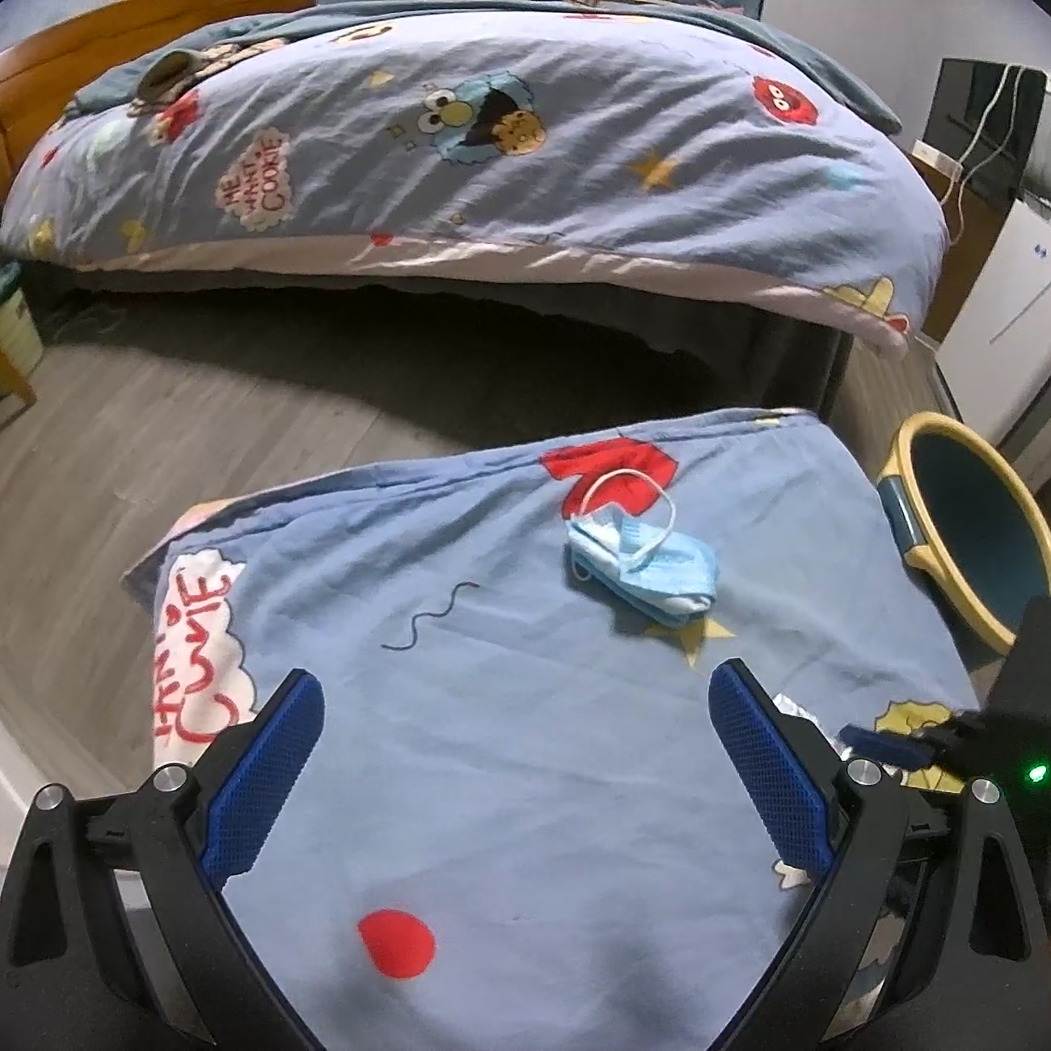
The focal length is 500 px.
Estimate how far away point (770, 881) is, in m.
0.186
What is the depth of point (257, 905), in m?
0.164
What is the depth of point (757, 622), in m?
0.269
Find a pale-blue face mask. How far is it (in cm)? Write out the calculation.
Pixel: (664, 571)
Edge pixels: (581, 509), (717, 583)
Apparent span = sqrt((717 - 581)^2 + (583 - 509)^2) = 155 px
Physical span: about 8.4 cm
Depth = focal length * physical span / apparent span = 500 * 8.4 / 155 = 27.1 cm
